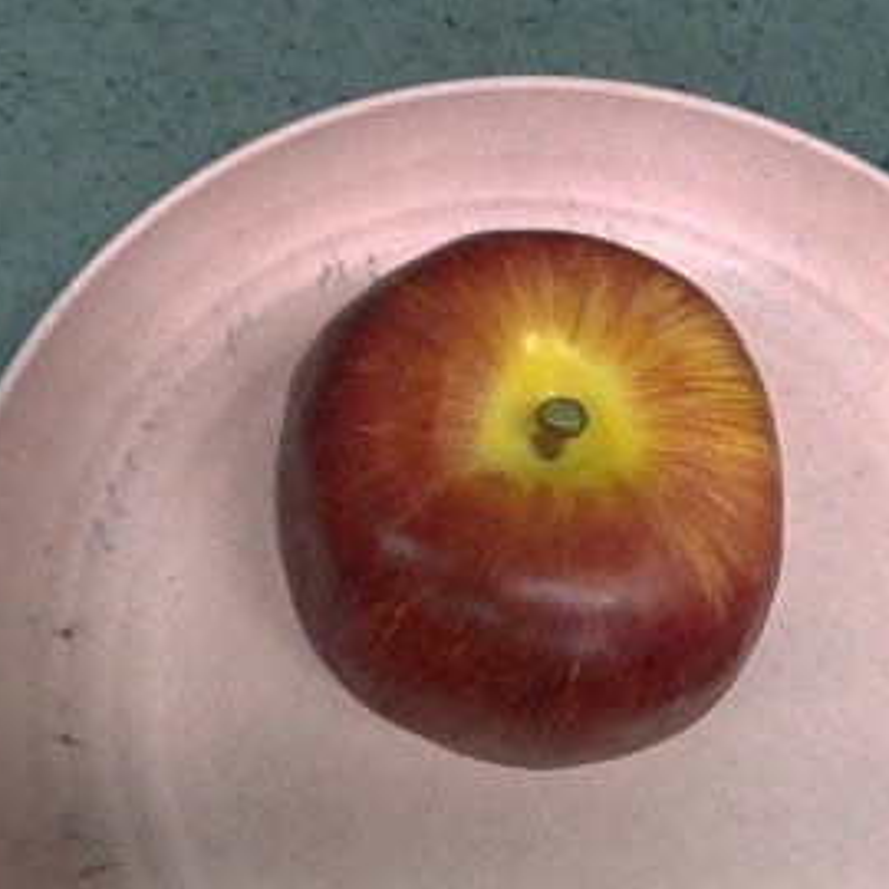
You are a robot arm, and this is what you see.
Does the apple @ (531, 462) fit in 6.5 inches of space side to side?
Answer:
yes
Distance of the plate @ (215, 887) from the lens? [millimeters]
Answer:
217 millimeters, roughly.
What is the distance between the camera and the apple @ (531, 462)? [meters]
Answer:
About 0.18 meters from the camera.
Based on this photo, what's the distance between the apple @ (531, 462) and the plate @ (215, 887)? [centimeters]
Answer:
The distance is about 10 centimeters.
